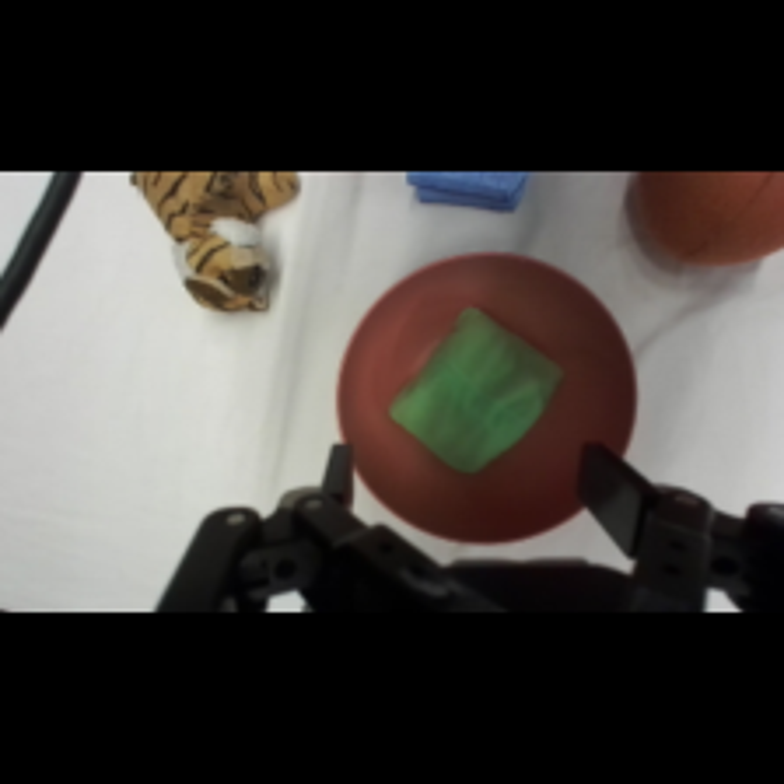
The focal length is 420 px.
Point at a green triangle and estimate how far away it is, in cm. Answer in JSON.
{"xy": [477, 390], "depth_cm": 29.4}
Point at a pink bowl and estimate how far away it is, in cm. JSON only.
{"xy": [383, 358], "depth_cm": 29.1}
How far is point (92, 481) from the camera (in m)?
0.36
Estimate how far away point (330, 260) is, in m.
0.32
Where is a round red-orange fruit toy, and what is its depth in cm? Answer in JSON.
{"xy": [708, 215], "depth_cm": 23.0}
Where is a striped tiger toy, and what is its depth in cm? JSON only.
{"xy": [215, 232], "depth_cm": 27.1}
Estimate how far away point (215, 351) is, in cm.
33.3
